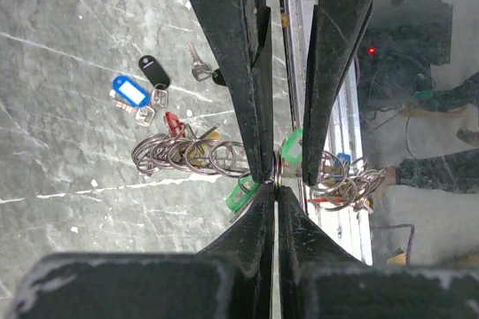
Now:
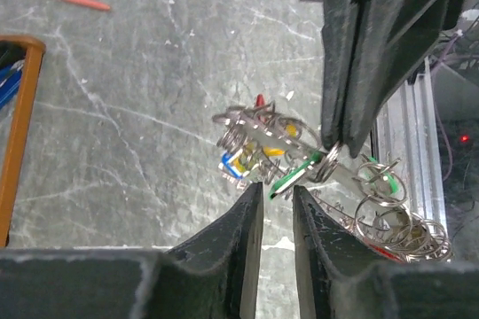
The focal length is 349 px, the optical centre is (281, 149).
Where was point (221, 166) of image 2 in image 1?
[113, 93]
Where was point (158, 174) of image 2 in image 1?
[28, 108]
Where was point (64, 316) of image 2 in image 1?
on the gripper
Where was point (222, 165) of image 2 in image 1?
[114, 92]
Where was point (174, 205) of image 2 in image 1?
[58, 144]
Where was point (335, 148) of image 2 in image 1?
moved
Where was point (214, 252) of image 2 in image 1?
on the gripper
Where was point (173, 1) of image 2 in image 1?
out of view
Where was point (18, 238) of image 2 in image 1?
out of view
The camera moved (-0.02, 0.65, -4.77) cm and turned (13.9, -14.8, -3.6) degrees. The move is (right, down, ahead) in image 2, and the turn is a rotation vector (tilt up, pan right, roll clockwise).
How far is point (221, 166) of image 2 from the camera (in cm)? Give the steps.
Same point in image 1: (113, 93)
Lens distortion: small
With the camera's turn undone = (113, 93) rotated by (-13.9, 14.8, 3.6) degrees = (216, 173)
Shift in y = 173 − 166 = 7 px, too small to triangulate
Estimated depth ≈ 51.5 cm
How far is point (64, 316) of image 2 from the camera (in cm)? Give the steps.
Same point in image 1: it moves with the camera, so can't triangulate
Estimated depth ≈ 3.1 cm
